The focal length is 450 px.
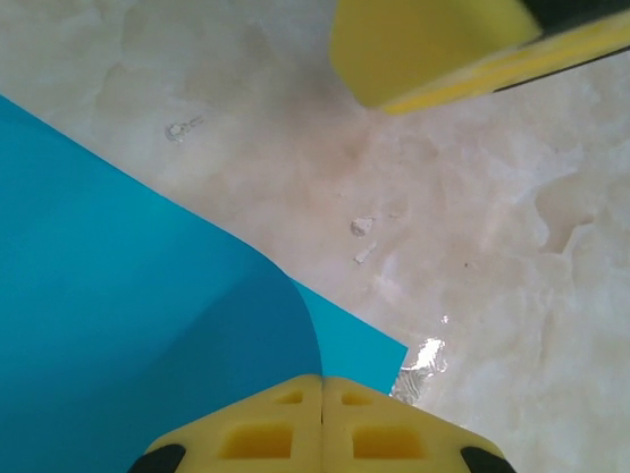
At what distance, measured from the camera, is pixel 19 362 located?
12.0 centimetres

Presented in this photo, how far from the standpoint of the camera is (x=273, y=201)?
155mm

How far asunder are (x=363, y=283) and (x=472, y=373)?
53 millimetres

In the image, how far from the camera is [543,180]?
198mm

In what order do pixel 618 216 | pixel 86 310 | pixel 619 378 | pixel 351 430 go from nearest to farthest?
pixel 351 430 < pixel 86 310 < pixel 619 378 < pixel 618 216

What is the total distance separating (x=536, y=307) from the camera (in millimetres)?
178

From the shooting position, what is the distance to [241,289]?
14.3 centimetres

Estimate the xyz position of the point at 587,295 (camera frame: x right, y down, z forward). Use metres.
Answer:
(0.117, 0.025, 0.188)

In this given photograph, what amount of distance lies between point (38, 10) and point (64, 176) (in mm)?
59

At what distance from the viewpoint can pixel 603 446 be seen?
0.562 ft

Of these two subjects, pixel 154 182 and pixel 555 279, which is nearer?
pixel 154 182

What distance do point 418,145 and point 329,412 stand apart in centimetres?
13.1

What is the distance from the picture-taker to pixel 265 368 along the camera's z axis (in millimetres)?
139

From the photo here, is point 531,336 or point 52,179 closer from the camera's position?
point 52,179

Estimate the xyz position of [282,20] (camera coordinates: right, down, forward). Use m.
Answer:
(-0.013, -0.085, 0.175)

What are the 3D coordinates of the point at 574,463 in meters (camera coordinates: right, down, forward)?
(0.098, 0.086, 0.165)

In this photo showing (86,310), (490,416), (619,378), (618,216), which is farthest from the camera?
(618,216)

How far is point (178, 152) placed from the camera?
14.9 cm

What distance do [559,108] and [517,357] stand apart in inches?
4.89

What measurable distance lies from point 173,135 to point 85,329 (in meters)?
0.067

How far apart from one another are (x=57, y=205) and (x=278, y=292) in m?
0.072

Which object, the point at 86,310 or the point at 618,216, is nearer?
the point at 86,310

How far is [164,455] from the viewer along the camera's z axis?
61 mm
